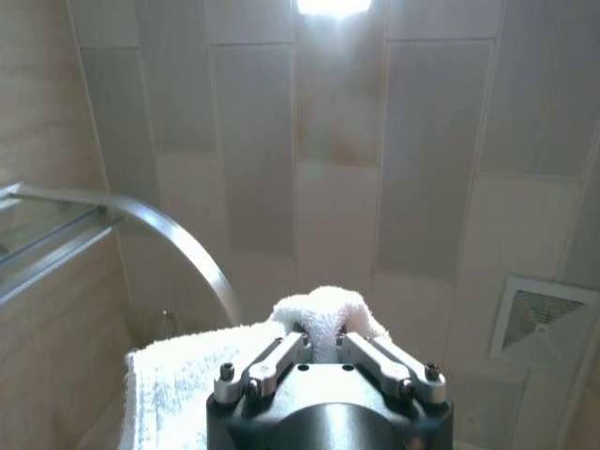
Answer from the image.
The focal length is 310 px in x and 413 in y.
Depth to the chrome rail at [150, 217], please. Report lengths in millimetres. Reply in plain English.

Seen from the camera, the chrome rail at [150, 217] lies at a depth of 877 mm.

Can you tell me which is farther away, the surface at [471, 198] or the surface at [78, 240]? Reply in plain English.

As for the surface at [471, 198] and the surface at [78, 240], the farther away is the surface at [471, 198].

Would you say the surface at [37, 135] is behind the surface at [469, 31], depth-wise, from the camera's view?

yep

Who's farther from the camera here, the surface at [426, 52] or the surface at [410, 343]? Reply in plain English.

Of the surface at [426, 52] and the surface at [410, 343], the one with the larger depth is the surface at [410, 343].

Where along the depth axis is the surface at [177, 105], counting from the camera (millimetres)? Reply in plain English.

Along the camera's viewing axis, the surface at [177, 105] is 1206 mm out.

